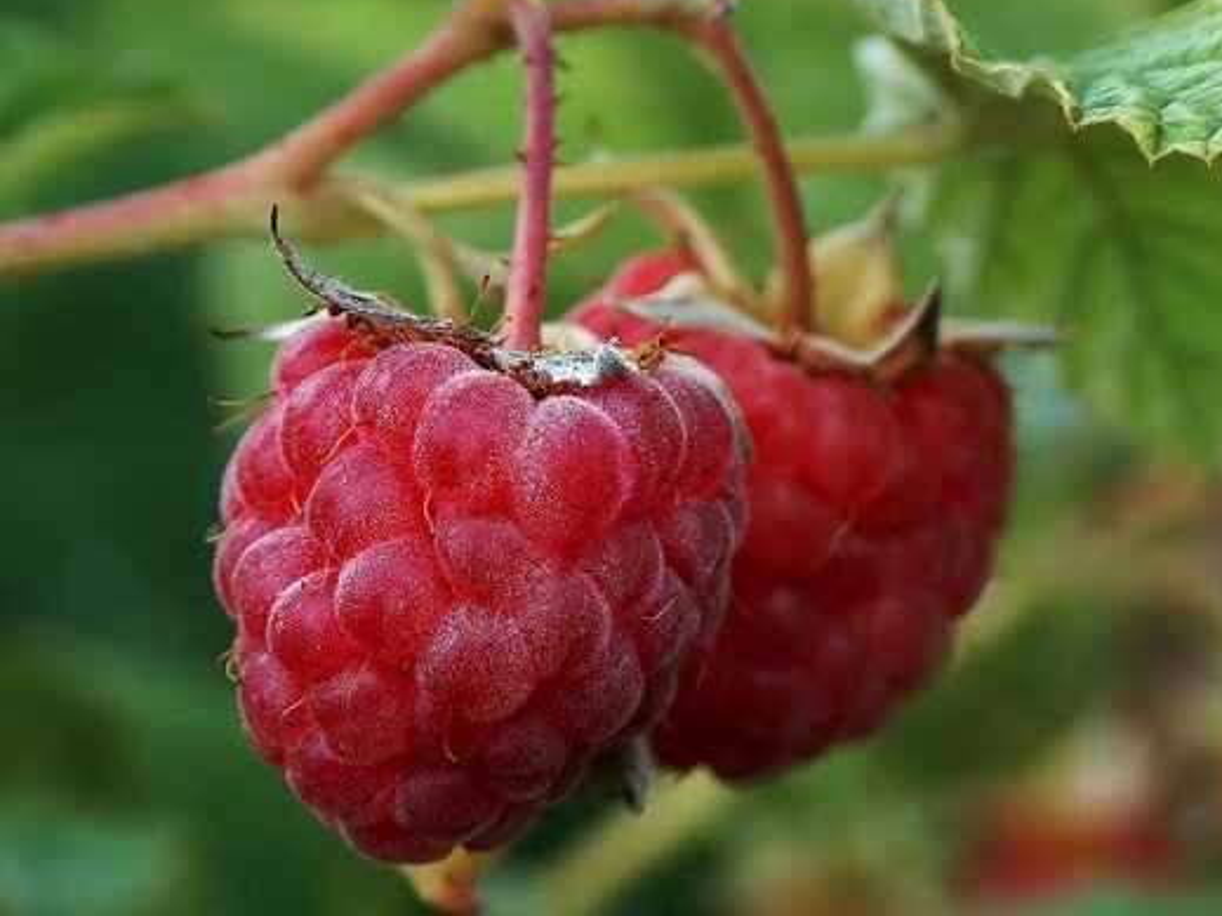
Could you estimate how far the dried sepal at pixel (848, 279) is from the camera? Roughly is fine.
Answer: About 15 centimeters
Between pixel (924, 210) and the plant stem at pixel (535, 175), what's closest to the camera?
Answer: The plant stem at pixel (535, 175)
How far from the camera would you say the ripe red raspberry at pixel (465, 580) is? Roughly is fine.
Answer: About 12 centimeters
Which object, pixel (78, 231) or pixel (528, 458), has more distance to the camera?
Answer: Pixel (78, 231)
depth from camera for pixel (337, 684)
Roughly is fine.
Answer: About 13 centimeters
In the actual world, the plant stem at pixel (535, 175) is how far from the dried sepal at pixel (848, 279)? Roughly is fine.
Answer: About 2 centimeters
